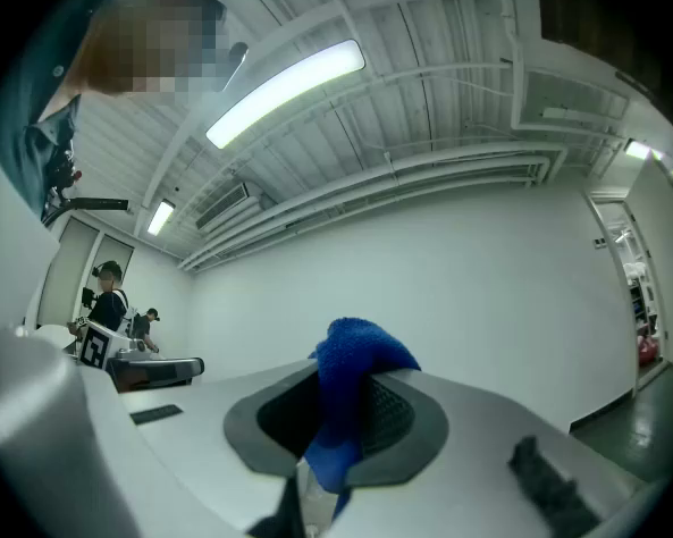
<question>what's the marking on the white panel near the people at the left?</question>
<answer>It's a black and white square marker, like a fiducial tag.</answer>
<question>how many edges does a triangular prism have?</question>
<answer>A triangular prism has 9 edges.</answer>
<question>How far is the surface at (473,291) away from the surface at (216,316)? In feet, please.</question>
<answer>11.3</answer>
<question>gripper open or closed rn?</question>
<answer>Closed on something soft</answer>
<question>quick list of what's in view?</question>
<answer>Gripper jaws, a blue cloth, a white table, a dark fuzzy item on the right, a few people, ceiling lights, pipes and an open doorway.</answer>
